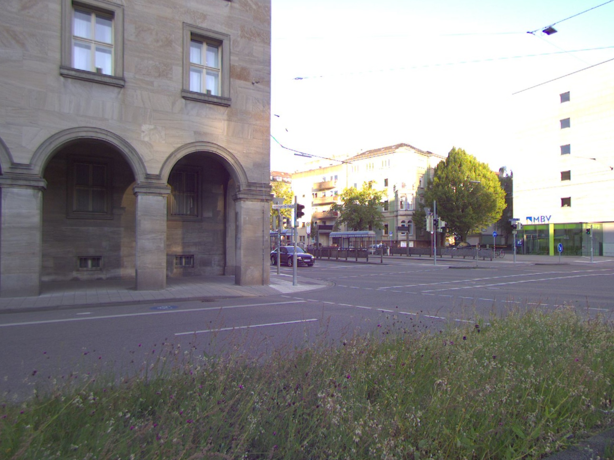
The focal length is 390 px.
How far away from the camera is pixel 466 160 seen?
57.6m

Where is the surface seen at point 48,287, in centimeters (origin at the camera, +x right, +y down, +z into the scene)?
(-830, 177, 1253)

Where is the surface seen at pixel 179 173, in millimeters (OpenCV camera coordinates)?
(-5643, -2404, 17310)

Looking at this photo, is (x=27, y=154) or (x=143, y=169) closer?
(x=27, y=154)

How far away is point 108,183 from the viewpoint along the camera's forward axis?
51.3ft

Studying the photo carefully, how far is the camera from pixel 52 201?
48.2ft

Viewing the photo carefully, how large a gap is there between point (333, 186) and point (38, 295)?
65.0 meters

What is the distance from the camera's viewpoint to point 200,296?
12.2 m

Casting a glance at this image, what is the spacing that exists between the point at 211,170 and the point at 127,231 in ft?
14.3

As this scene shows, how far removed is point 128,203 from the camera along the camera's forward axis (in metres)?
16.0

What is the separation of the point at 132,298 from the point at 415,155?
60425 millimetres

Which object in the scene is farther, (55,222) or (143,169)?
(55,222)

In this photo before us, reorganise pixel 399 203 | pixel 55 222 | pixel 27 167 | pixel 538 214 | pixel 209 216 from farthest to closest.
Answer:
pixel 399 203 → pixel 538 214 → pixel 209 216 → pixel 55 222 → pixel 27 167

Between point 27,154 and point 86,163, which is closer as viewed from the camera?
point 27,154

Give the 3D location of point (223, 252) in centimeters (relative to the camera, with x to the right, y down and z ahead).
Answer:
(-381, 101, 1784)

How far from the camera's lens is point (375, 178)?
220ft

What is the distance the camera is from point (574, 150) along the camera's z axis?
163ft

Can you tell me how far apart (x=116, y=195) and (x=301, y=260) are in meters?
14.7

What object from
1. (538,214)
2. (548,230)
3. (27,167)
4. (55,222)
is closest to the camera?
(27,167)

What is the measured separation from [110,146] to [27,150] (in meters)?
2.35

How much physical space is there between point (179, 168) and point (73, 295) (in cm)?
756

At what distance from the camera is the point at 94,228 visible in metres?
15.4

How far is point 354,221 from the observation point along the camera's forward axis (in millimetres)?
63750
